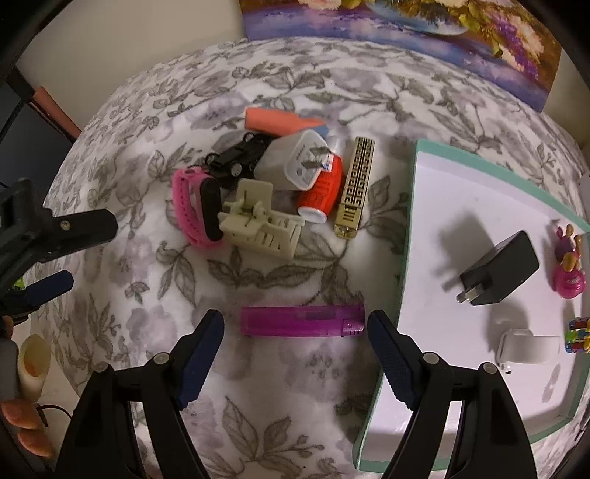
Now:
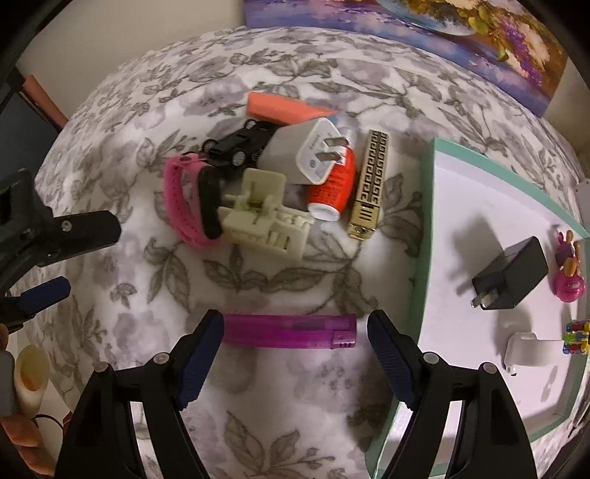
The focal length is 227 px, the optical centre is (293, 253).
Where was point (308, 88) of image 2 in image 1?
[303, 100]
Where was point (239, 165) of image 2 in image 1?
[237, 175]
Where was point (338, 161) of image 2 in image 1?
[325, 168]
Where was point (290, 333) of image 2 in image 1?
[279, 322]
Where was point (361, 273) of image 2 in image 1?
[347, 270]
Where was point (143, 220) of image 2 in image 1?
[155, 225]
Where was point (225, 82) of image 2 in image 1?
[227, 96]
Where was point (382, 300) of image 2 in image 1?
[367, 295]
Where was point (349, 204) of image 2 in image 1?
[335, 207]
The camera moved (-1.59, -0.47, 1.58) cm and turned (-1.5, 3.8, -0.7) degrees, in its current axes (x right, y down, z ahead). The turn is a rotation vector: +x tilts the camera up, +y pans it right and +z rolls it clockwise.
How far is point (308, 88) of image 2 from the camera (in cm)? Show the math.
Same point in image 1: (303, 100)
Lens distortion: too large to triangulate
Depth by eye ≈ 18.1 cm
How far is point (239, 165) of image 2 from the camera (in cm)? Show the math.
Same point in image 1: (237, 175)
Lens distortion: too large to triangulate
Depth by eye ≈ 13.6 cm
